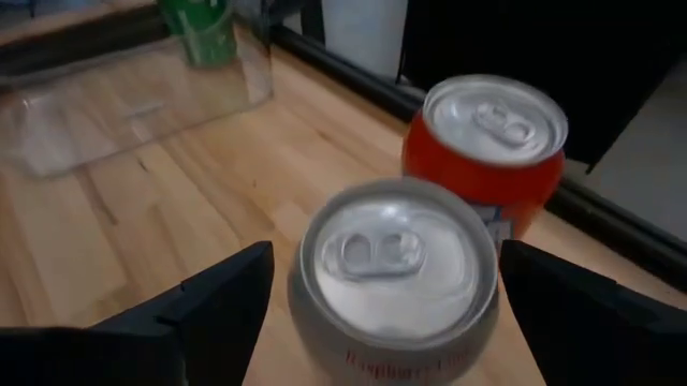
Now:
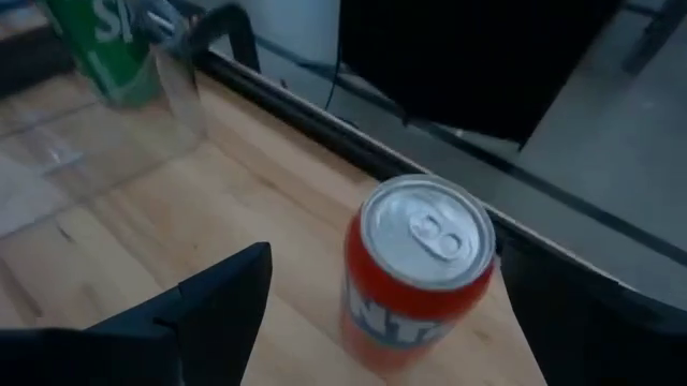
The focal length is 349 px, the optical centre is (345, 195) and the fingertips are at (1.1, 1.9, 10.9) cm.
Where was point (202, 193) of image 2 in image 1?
[264, 141]
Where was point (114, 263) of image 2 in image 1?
[180, 190]
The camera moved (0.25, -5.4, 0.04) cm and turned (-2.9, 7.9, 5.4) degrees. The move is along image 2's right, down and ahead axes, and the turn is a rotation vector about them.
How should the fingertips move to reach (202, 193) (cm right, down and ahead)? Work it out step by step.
Match in image 1: (264, 141)
Lens distortion: small
Without the rotation = (264, 141) rotated by (2.9, -7.9, -5.4) degrees = (204, 131)
Parallax in y = 131 - 193 = -62 px
Pixels from centre = 131 - 195 = -64 px
Depth = (focal length * move down - pixels from centre * move ahead) / parallax = (349 * (-5.4) - (-64) * 0.04) / (-62) = (-1884.6 - (-2.56)) / (-62) = -1882.04 / (-62) = 30.4 cm
Right of the camera = (x - centre x) * depth / focal length = (202 - 345) * 30.4 / 349 = -12.5 cm
Down from the camera = (y - centre y) * depth / focal length = (193 - 195) * 30.4 / 349 = -0.2 cm
Offset = (right, down, depth) - fingertips = (-12.5, -0.2, 30.4) - (1.1, 1.9, 10.9) = (-13.6, -2.1, 19.5) cm
Would the fingertips close on that exact spot? no
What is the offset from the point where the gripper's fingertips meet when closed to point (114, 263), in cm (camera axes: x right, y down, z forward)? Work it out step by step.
Match in image 1: (180, 190)
Lens distortion: small
Without the rotation = (180, 190) rotated by (2.9, -7.9, -5.4) degrees = (116, 190)
Parallax in y = 190 - 263 = -73 px
Pixels from centre = 190 - 195 = -5 px
Depth = (focal length * move down - pixels from centre * move ahead) / parallax = (349 * (-5.4) - (-5) * 0.04) / (-73) = (-1884.6 - (-0.2)) / (-73) = -1884.4 / (-73) = 25.8 cm
Right of the camera ~ -17.3 cm
Down from the camera ~ 5.1 cm
Offset = (right, down, depth) - fingertips = (-17.3, 5.1, 25.8) - (1.1, 1.9, 10.9) = (-18.4, 3.2, 14.9) cm
Would the fingertips close on that exact spot? no
